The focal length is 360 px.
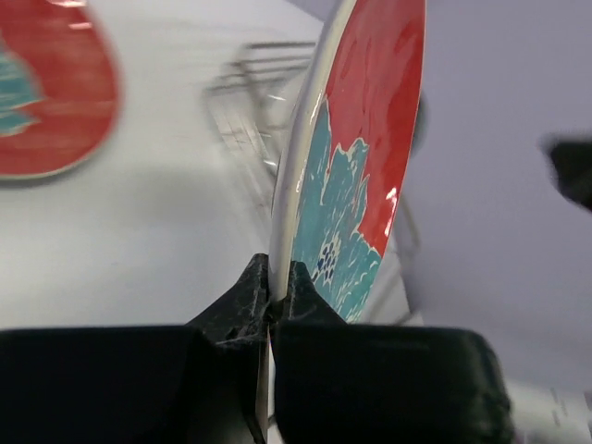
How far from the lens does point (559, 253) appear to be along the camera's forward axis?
0.723 metres

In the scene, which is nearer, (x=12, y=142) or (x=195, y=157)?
(x=12, y=142)

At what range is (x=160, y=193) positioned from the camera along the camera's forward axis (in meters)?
0.418

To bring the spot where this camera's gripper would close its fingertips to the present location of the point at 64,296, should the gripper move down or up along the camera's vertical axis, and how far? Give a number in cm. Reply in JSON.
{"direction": "down", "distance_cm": 4.7}

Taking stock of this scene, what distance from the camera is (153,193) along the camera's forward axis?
411mm

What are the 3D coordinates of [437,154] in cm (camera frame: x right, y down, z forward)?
(33.1, -16.8, 85.0)

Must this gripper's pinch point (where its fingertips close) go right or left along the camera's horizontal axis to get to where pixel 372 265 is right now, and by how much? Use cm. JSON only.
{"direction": "right", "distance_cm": 6.4}

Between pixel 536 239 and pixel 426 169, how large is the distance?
275mm

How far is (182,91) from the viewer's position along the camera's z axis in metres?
0.470

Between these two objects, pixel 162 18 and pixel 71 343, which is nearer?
pixel 71 343

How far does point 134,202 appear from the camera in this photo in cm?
39.3

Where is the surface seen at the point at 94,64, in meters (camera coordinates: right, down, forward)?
(-0.196, -0.157, 0.351)

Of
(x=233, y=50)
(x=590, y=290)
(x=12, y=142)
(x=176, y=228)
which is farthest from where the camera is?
(x=590, y=290)

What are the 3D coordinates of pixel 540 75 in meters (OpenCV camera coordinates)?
(0.488, -0.299, 0.717)

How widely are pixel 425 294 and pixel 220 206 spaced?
0.619m

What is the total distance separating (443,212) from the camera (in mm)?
853

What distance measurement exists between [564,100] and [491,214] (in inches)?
10.04

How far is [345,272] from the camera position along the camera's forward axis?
23.0 centimetres

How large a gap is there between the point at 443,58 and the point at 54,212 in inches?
32.72

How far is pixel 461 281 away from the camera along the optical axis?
842mm

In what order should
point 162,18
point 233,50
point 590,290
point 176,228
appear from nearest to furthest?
1. point 176,228
2. point 162,18
3. point 233,50
4. point 590,290

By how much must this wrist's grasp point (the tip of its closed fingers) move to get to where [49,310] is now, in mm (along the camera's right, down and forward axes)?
(-209, 58, 165)

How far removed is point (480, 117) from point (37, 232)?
0.824m

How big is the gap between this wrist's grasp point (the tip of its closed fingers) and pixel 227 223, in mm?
349

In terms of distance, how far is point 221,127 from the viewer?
51.2 centimetres

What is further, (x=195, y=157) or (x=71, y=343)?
(x=195, y=157)

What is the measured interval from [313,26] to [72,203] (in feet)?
2.090
